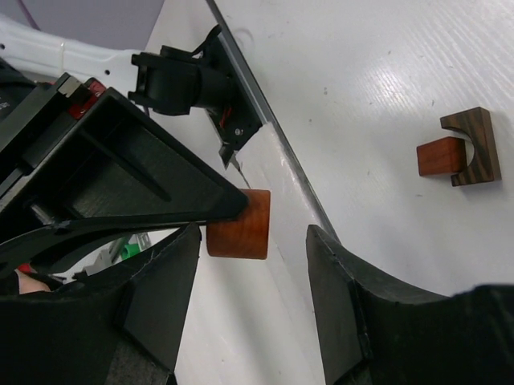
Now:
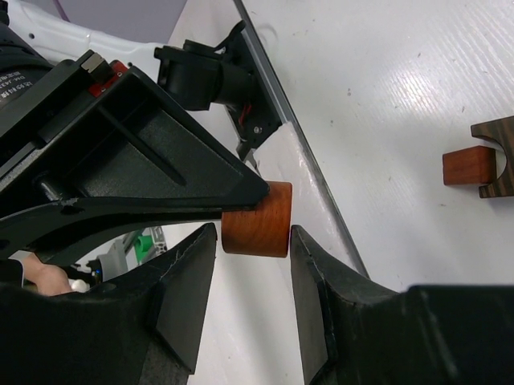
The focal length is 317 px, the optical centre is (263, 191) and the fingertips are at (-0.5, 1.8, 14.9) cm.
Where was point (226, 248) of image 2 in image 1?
[212, 252]
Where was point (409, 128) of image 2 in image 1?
[384, 123]
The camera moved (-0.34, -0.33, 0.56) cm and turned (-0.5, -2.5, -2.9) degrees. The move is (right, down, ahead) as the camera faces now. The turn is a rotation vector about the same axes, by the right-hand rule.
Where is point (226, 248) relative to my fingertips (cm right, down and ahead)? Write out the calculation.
Match in image 1: (212, 252)
Lens distortion: too large to triangulate
Depth ≈ 14.6 cm
Right of the camera = (x - centre x) · depth / focal length = (226 - 263) · 14.6 / 317 = -1.7 cm
Down from the camera = (y - centre y) · depth / focal length = (248 - 191) · 14.6 / 317 = 2.6 cm
Offset = (right, down, depth) - fingertips = (-1.7, 2.6, 14.6) - (-0.5, 1.8, 14.9) = (-1.2, 0.8, -0.3) cm
Between the fingers? yes
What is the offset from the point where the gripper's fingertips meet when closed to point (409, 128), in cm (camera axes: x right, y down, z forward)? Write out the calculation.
Match in image 1: (384, 123)
Lens distortion: small
With the camera's turn undone = (384, 123) rotated by (0.5, 2.5, 2.9) degrees = (404, 126)
Shift in x = 404 - 409 = -5 px, too small to triangulate
Depth ≈ 31.8 cm
Right of the camera ≈ 14.9 cm
Down from the camera ≈ -6.3 cm
Offset = (right, down, depth) - fingertips = (14.9, -6.3, 31.8) - (-0.5, 1.8, 14.9) = (15.4, -8.1, 16.9) cm
Between the fingers? no
